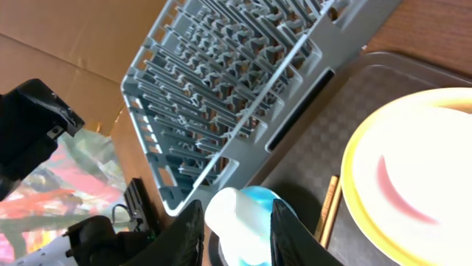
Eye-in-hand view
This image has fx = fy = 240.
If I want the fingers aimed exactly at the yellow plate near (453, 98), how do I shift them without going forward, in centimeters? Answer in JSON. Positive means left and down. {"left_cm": -21.7, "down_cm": -0.3}
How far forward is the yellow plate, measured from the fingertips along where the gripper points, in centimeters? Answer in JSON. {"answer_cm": 15.8}
